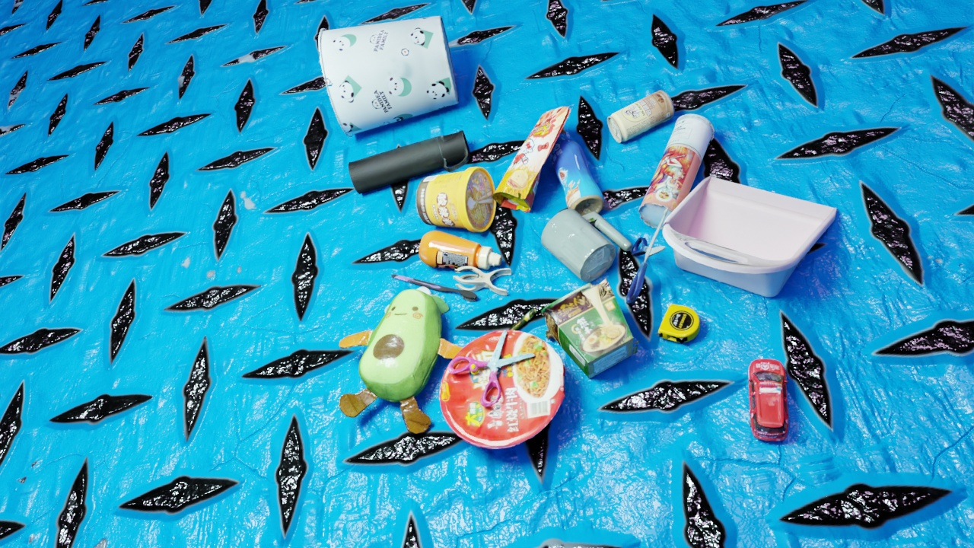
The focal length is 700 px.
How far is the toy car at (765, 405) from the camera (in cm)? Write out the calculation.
Edges: (766, 358), (770, 441)
True size across the line of sight: about 11.5 cm
Size in the image = sqrt((770 - 766)^2 + (441 - 358)^2) = 83 px
Depth = focal length * true size / size in the image = 700 * 11.5 / 83 = 97.0 cm
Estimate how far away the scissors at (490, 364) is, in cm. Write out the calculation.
Edges: (481, 405), (533, 353)
True size across the line of sight: about 11.0 cm
Size in the image = sqrt((533 - 481)^2 + (405 - 353)^2) = 74 px
Depth = focal length * true size / size in the image = 700 * 11.0 / 74 = 104.1 cm
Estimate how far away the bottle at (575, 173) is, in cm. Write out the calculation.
Edges: (560, 134), (590, 212)
True size across the line of sight: about 15.6 cm
Size in the image = sqrt((590 - 560)^2 + (212 - 134)^2) = 84 px
Depth = focal length * true size / size in the image = 700 * 15.6 / 84 = 130.0 cm
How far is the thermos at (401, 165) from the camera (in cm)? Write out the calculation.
Edges: (350, 178), (467, 146)
True size across the line of sight: about 24.5 cm
Size in the image = sqrt((467 - 350)^2 + (178 - 146)^2) = 121 px
Depth = focal length * true size / size in the image = 700 * 24.5 / 121 = 141.7 cm
